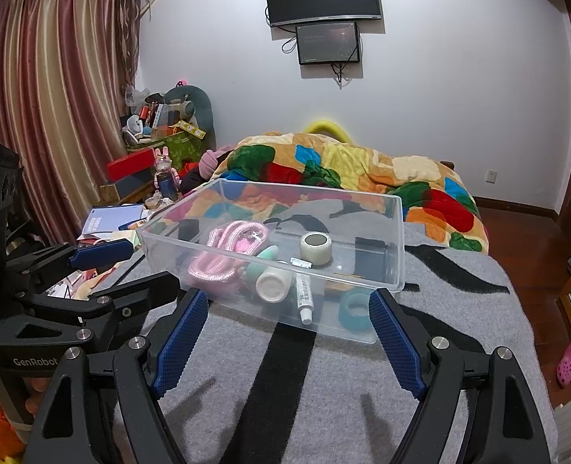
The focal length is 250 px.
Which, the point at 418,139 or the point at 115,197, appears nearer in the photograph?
the point at 115,197

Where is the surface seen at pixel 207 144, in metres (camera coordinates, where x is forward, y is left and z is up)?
(1.826, 0.623, 0.696)

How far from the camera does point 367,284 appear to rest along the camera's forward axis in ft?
0.501

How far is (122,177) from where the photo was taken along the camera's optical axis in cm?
105.7

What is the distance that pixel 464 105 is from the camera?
1.177 meters

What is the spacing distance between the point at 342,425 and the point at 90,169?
1997mm

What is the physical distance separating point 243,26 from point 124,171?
1306 mm

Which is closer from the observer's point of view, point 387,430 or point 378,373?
point 387,430

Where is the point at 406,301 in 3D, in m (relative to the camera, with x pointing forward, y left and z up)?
(0.222, -0.122, -0.070)

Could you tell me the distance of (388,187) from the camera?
0.746 metres

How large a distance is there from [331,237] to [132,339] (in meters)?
0.284

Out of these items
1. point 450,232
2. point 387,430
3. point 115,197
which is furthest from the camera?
point 115,197

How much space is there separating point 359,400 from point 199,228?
0.277 m

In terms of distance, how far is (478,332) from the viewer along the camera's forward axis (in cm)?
16.6

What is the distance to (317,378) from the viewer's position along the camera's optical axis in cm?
16.5

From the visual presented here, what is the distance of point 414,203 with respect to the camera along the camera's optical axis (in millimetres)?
620

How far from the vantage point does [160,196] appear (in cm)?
110.1

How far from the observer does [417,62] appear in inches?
45.09

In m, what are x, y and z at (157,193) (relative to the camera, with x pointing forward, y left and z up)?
(1.155, 0.663, 0.200)

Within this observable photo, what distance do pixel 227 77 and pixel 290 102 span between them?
0.533 meters

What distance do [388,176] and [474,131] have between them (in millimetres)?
1216

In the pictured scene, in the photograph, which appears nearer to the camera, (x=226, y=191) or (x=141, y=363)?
(x=141, y=363)

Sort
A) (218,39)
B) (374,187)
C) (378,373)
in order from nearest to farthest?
1. (378,373)
2. (374,187)
3. (218,39)
